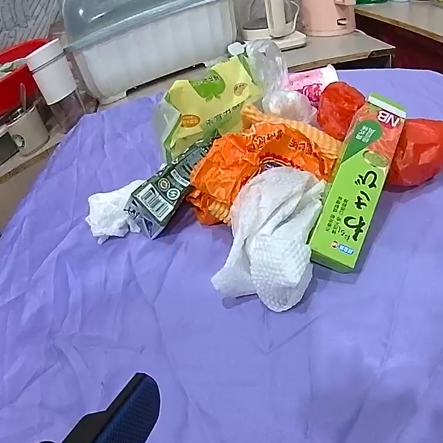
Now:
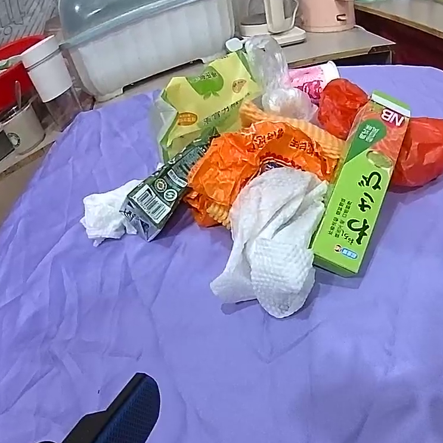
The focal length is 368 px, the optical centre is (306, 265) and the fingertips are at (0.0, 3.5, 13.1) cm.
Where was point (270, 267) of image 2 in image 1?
[269, 262]
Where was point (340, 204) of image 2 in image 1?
[337, 202]
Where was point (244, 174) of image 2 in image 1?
[245, 173]
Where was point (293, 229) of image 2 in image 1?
[292, 225]
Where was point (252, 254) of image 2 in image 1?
[252, 249]
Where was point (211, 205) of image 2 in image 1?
[213, 203]
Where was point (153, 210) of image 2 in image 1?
[157, 208]
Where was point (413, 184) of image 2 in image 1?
[409, 183]
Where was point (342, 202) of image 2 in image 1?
[339, 200]
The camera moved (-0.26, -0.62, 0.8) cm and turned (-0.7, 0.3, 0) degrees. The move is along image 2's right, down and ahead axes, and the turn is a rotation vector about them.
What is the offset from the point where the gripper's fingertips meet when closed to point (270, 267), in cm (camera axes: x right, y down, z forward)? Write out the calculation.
Match in image 1: (269, 262)
Lens distortion: small
With the camera's turn undone = (269, 262) rotated by (0.7, -0.3, 0) degrees = (267, 258)
Parallax in y = 258 - 267 = -9 px, too small to triangulate
Estimated depth ≈ 24.7 cm
Right of the camera = (x - centre x) · depth / focal length = (270 - 306) · 24.7 / 368 = -2.4 cm
Down from the camera = (y - centre y) · depth / focal length = (267 - 265) · 24.7 / 368 = 0.1 cm
From the fingertips = (right, down, depth) - fingertips = (-2.4, 0.1, 24.7) - (0.0, 3.5, 13.1) = (-2.4, -3.4, 11.6) cm
Between the fingers? no
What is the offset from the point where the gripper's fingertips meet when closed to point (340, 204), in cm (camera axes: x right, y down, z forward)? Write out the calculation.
Match in image 1: (337, 202)
Lens distortion: small
With the camera's turn undone = (337, 202) rotated by (0.7, -0.3, 0) degrees = (335, 197)
Parallax in y = 197 - 204 = -7 px, too small to triangulate
Estimated depth ≈ 27.0 cm
Right of the camera = (x - centre x) · depth / focal length = (340 - 306) · 27.0 / 368 = 2.5 cm
Down from the camera = (y - centre y) · depth / focal length = (204 - 265) · 27.0 / 368 = -4.5 cm
From the fingertips = (right, down, depth) - fingertips = (2.5, -4.5, 27.0) - (0.0, 3.5, 13.1) = (2.5, -8.0, 13.9) cm
Between the fingers? no
